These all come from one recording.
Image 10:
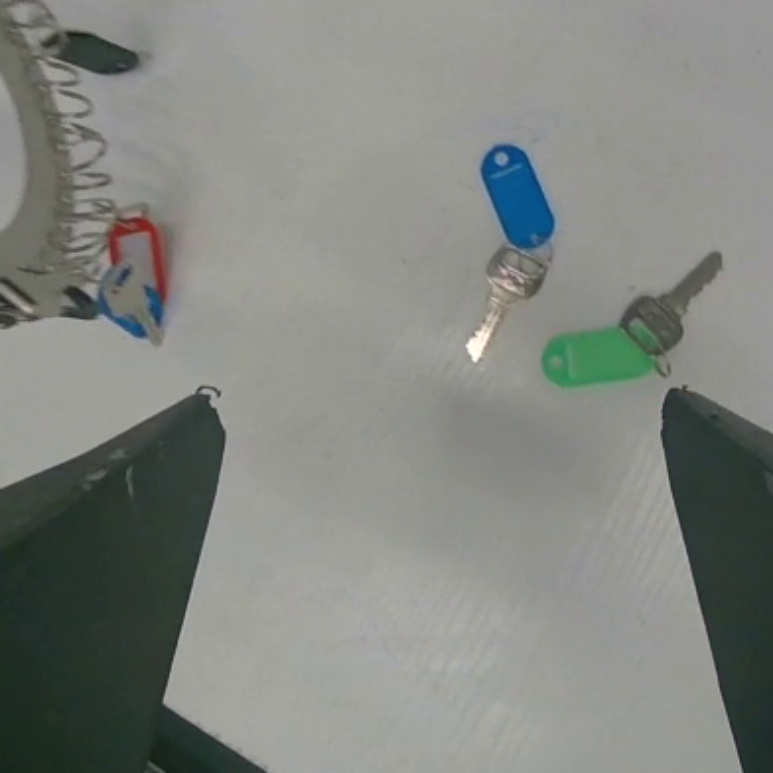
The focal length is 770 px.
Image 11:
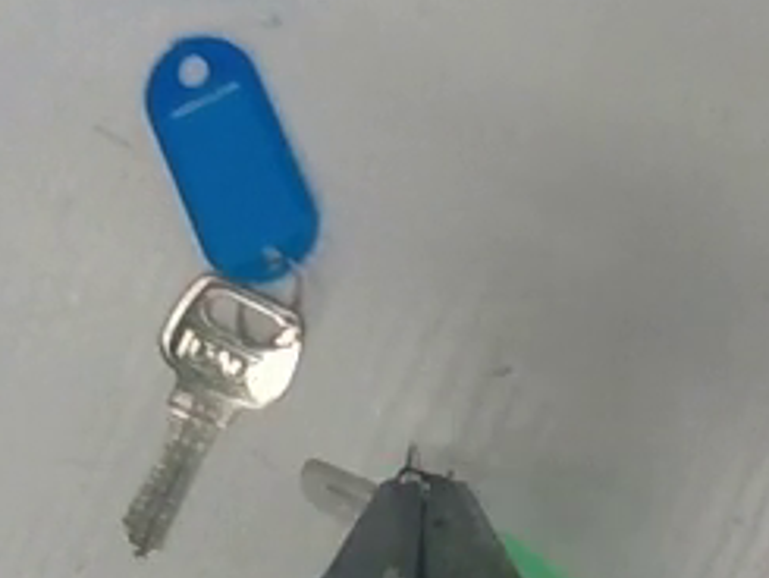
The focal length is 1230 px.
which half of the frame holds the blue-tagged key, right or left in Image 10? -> Right.
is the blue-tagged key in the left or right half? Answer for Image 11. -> Left.
